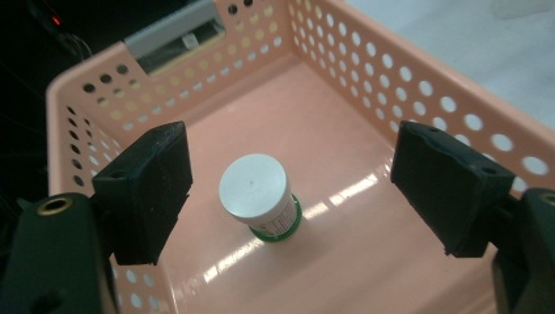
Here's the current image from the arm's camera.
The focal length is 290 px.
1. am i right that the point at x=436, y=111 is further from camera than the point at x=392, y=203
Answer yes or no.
No.
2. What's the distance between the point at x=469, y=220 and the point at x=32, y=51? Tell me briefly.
Roughly 136.5 cm in a straight line.
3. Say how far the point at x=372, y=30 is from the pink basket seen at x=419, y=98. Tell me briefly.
Approximately 4.9 cm.
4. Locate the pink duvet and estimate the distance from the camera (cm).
This image doesn't seem to have a pink duvet in it.
